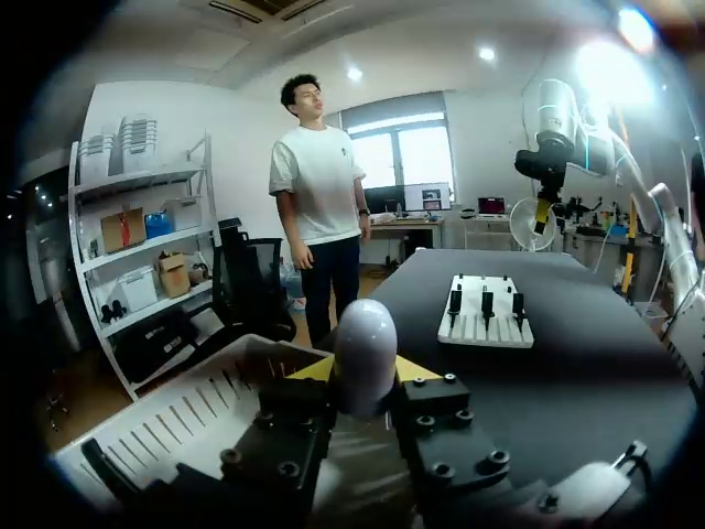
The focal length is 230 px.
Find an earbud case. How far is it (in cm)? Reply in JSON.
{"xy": [365, 355], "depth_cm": 8.1}
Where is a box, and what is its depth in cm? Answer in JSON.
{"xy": [193, 424], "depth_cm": 15.9}
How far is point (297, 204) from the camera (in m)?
0.991
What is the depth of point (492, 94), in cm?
209.3
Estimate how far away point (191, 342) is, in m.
1.369
